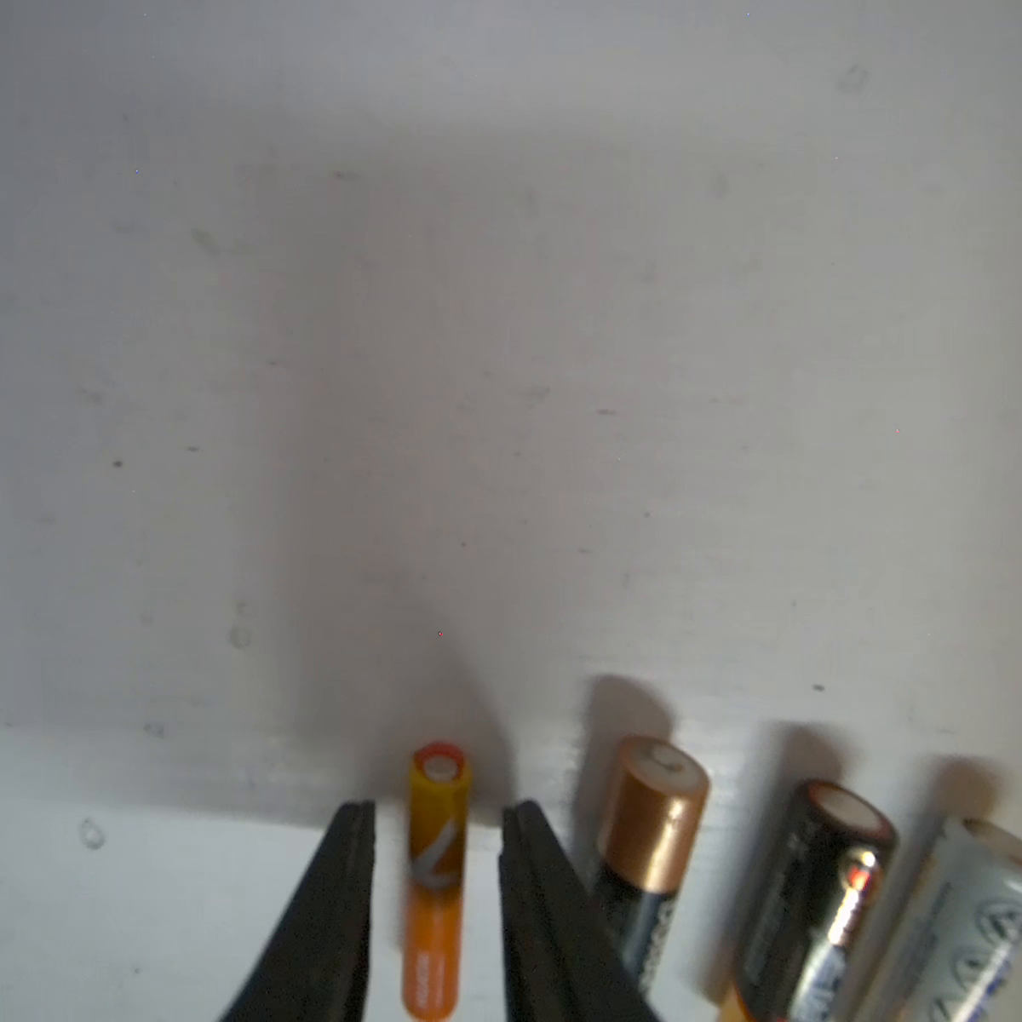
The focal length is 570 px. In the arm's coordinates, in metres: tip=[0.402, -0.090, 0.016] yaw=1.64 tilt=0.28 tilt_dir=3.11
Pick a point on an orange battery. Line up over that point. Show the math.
Orange battery: pixel (441, 775)
Spot straight below the gripper: (443, 825)
Error right in the picture ~ 0.000 m
Error up in the picture ~ 0.011 m
Picture right, in the arm's axes = (cos(yaw), sin(yaw)) = (cos(1.64), sin(1.64)) = (-0.069, 0.998)
Picture up, in the arm's axes = (-sin(yaw), cos(yaw)) = (-0.998, -0.069)
Move = error right * picture right + error up * picture up = 0.000 * (-0.069, 0.998) + 0.011 * (-0.998, -0.069) = (-0.011, -0.001) m
Target = tip + move = (0.402, -0.090) + (-0.011, -0.001) = (0.391, -0.091) m
Length of the move = sqrt((-0.011)**2 + (-0.001)**2) = 0.011 m
Lined up before the move (within 0.02 m)? 0.011 < 0.02, so yes
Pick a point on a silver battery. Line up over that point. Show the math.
Silver battery: pixel (974, 906)
Spot straight below the gripper: (443, 825)
Error right in the picture ~ 0.085 m
Error up in the picture ~ -0.009 m
Picture right, in the arm's axes = (cos(yaw), sin(yaw)) = (cos(1.64), sin(1.64)) = (-0.069, 0.998)
Picture up, in the arm's axes = (-sin(yaw), cos(yaw)) = (-0.998, -0.069)
Move = error right * picture right + error up * picture up = 0.085 * (-0.069, 0.998) + (-0.009) * (-0.998, -0.069) = (0.003, 0.085) m
Target = tip + move = (0.402, -0.090) + (0.003, 0.085) = (0.405, -0.005) m
Length of the move = sqrt(0.003**2 + 0.085**2) = 0.085 m
Lined up before the move (within 0.02 m)? 0.085 >= 0.02, so no
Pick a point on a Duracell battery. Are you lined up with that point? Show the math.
Duracell battery: pixel (657, 785)
Spot straight below the gripper: (443, 825)
Error right in the picture ~ 0.032 m
Error up in the picture ~ 0.012 m
Picture right, in the arm's axes = (cos(yaw), sin(yaw)) = (cos(1.64), sin(1.64)) = (-0.069, 0.998)
Picture up, in the arm's axes = (-sin(yaw), cos(yaw)) = (-0.998, -0.069)
Move = error right * picture right + error up * picture up = 0.032 * (-0.069, 0.998) + 0.012 * (-0.998, -0.069) = (-0.014, 0.031) m
Target = tip + move = (0.402, -0.090) + (-0.014, 0.031) = (0.388, -0.059) m
Length of the move = sqrt((-0.014)**2 + 0.031**2) = 0.034 m
Lined up (within 0.02 m)? 0.034 >= 0.02, so no
